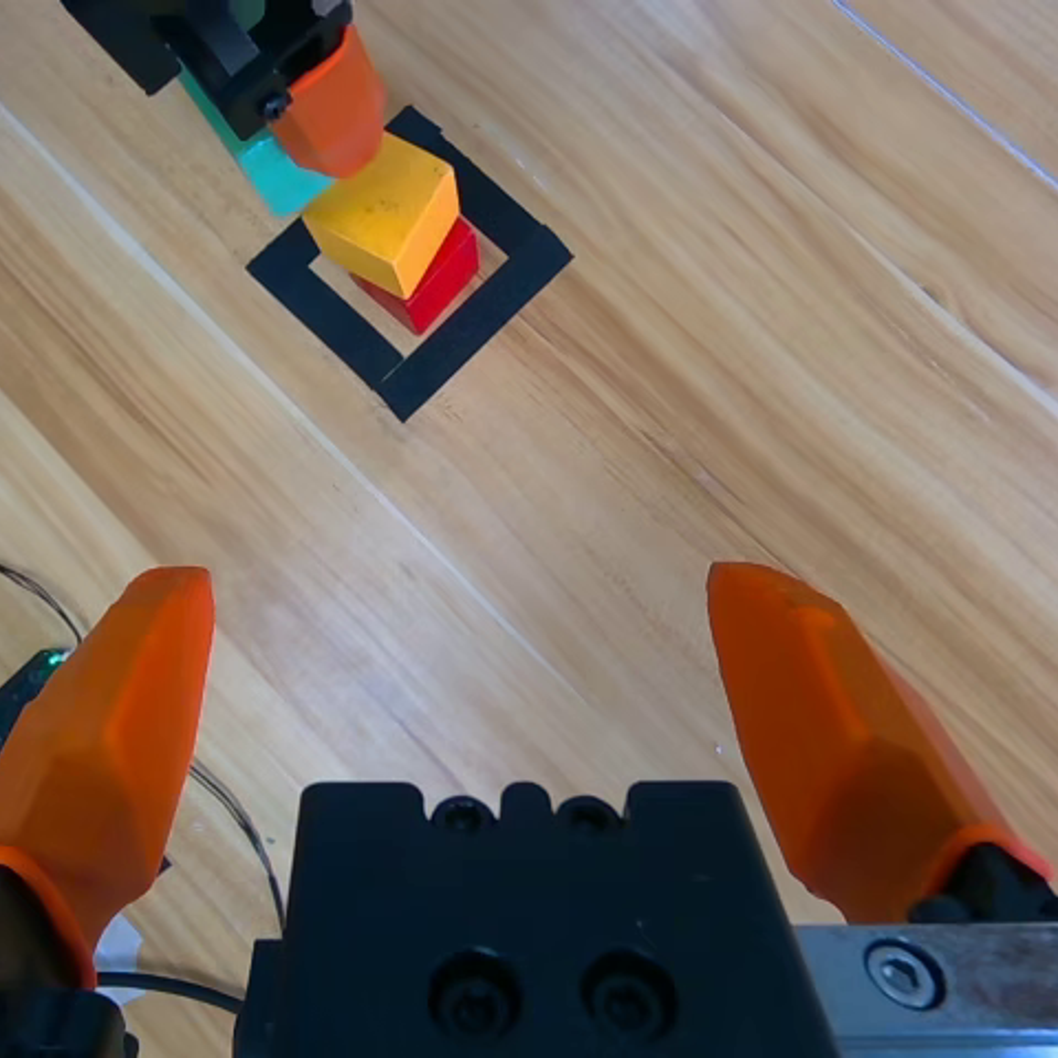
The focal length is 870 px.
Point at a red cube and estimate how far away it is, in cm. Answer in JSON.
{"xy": [455, 265], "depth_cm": 34.4}
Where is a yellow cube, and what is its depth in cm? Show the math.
Position in the image: (386, 219)
Opposite edges: (348, 271), (418, 149)
Apparent size = √((418 − 348)² + (271 − 149)²) = 141 px
Real size ≈ 5.0 cm
Depth = focal length × real size / apparent size = 870 × 5.0 / 141 = 30.9 cm
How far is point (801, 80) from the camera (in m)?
0.36
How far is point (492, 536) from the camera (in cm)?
36.4
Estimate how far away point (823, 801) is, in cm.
11.3
